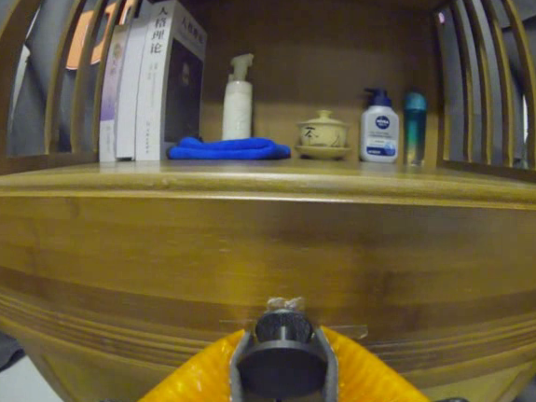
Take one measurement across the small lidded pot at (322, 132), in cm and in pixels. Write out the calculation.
Actual size ≈ 7.4 cm
Opposite edges: (298, 134), (348, 134)
Size in pixels = 348 − 298 = 50 px
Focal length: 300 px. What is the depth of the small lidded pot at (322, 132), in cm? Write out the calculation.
Distance = focal length × actual size ÷ size in pixels = 300 × 7.4 ÷ 50 = 44.4 cm
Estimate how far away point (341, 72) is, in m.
0.468
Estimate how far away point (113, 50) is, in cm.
30.6
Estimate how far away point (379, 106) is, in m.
0.449
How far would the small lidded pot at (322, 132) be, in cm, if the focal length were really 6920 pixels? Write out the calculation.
Distance = focal length × actual size ÷ size in pixels = 6920 × 7.4 ÷ 50 = 1024.2 cm
